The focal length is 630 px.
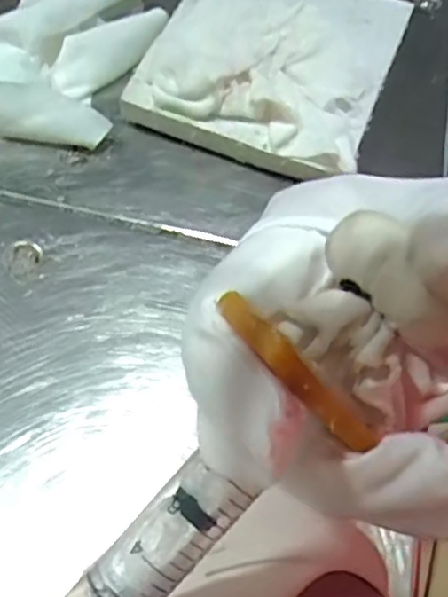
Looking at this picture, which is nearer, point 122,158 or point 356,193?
point 356,193

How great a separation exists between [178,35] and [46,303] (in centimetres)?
16.9

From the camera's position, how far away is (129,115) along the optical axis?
349 mm

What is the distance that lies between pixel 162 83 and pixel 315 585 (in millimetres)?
265

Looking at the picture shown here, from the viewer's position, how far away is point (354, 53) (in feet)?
1.21

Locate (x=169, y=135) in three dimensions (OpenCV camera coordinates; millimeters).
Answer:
(-30, -89, 349)

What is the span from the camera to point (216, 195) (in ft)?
1.11

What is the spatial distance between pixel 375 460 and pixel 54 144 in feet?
0.90

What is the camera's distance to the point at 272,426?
0.11 m

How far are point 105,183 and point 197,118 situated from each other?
0.06m

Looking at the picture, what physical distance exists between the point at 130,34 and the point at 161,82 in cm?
5.2

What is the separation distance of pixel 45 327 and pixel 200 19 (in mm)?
193

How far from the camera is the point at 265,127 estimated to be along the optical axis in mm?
336

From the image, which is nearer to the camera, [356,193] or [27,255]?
[356,193]

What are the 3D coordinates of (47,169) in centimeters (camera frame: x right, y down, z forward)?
(-9.5, -6.9, 33.7)

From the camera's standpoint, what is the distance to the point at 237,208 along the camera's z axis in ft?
1.09

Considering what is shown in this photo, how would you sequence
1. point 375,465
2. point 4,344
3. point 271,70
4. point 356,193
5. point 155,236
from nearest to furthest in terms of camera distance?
point 375,465 < point 356,193 < point 4,344 < point 155,236 < point 271,70

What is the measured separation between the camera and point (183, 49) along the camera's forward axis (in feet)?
1.13

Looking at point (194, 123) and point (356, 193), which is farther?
point (194, 123)

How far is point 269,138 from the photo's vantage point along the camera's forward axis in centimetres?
33.3

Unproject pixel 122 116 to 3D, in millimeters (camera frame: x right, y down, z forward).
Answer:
(-56, -100, 351)

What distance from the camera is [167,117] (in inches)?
13.37

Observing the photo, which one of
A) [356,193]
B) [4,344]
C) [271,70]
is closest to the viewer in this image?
[356,193]
